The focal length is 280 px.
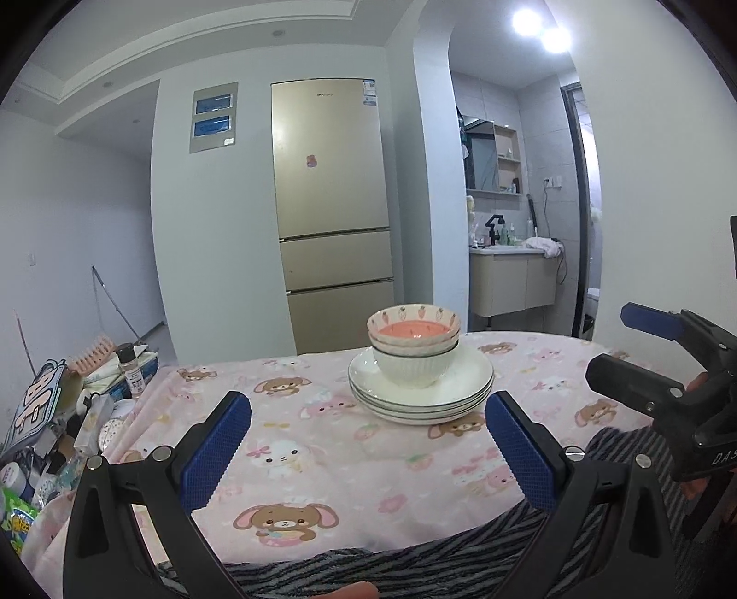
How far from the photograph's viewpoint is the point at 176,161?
1.357 m

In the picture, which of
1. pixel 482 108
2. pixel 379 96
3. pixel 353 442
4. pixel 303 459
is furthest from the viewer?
pixel 482 108

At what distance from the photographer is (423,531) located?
0.186 metres

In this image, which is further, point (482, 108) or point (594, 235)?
point (594, 235)

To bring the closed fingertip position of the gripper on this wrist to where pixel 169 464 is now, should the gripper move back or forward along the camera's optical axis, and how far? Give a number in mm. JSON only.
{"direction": "back", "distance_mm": 72}

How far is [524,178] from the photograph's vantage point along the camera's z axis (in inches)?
76.77

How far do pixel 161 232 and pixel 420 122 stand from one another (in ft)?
5.751

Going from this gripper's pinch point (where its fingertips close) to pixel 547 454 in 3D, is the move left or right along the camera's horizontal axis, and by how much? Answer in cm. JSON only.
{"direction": "right", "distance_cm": 5.4}

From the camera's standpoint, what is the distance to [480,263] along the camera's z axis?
1.625 metres

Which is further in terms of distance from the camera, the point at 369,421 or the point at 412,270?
the point at 412,270

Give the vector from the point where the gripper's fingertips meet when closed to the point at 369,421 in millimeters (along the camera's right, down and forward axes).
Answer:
(2, 109, 220)

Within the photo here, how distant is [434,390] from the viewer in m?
0.404

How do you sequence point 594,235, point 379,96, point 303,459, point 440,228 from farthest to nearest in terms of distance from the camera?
point 594,235 → point 379,96 → point 440,228 → point 303,459

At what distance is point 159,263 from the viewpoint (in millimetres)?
1515

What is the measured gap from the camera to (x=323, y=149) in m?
1.149

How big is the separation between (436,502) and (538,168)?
2512mm

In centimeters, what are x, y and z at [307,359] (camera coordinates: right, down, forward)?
(-12.1, 9.7, 54.9)

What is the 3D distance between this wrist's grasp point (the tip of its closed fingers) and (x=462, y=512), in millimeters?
185

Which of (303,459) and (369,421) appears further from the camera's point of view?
(369,421)

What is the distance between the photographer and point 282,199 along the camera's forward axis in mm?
1172

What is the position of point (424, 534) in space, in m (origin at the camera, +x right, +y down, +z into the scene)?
(0.048, 0.191, 0.183)

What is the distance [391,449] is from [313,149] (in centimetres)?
126.5

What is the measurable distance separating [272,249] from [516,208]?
6.273 feet

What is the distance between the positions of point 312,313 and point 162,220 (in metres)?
1.264

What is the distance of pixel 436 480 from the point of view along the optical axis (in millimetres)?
243

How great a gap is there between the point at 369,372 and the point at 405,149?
1602 millimetres

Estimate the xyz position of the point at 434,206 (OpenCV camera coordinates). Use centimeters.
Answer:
(35.4, -56.2, 142.3)
